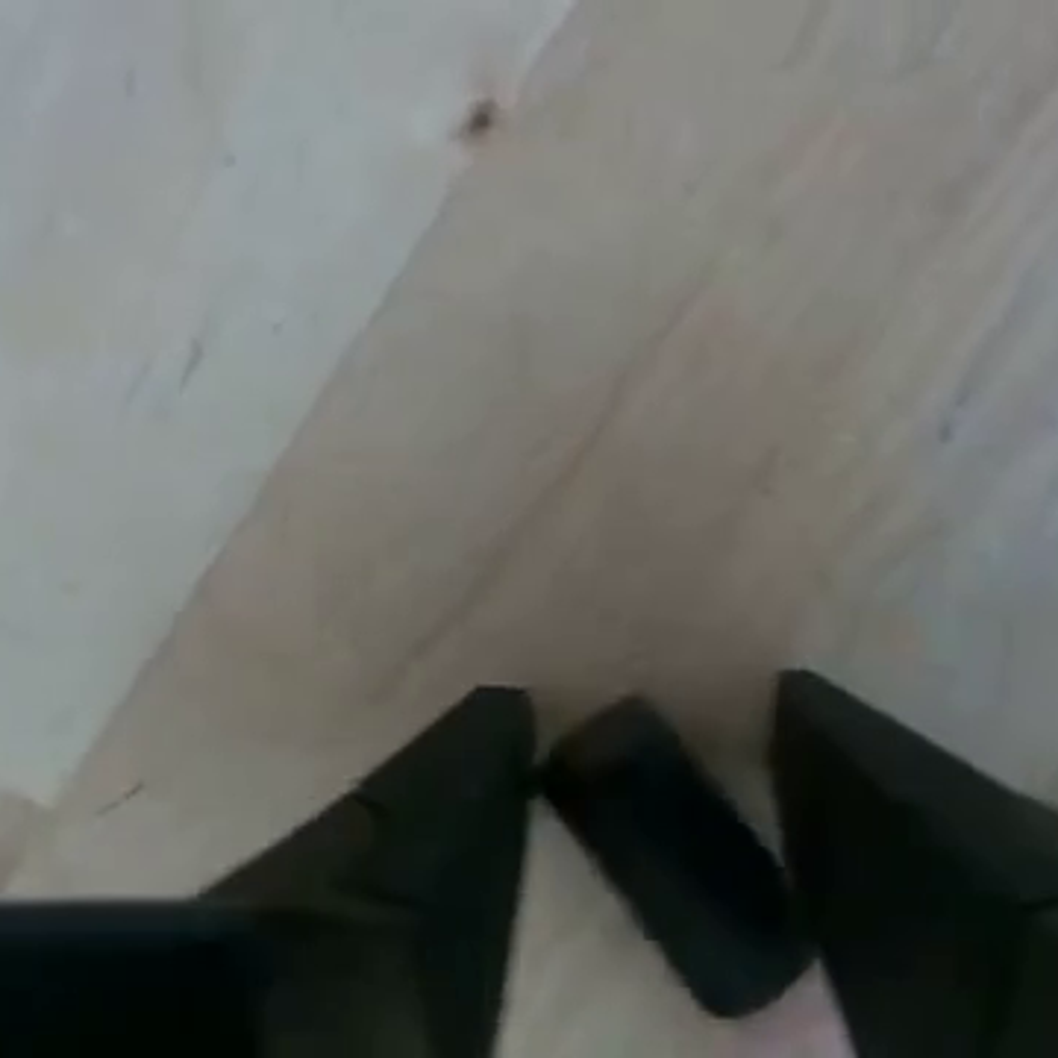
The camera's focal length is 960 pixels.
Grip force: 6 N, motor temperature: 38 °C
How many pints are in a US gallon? Eight pints
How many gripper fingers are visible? Two
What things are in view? A wooden surface, two dark gripper fingers and a small dark oblong object
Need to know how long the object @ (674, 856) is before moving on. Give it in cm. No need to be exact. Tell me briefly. Measured end to end, the object @ (674, 856) is approximately 3 centimeters.
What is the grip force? The grip force is 6 N.
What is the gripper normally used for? It is used for grasping and holding objects.
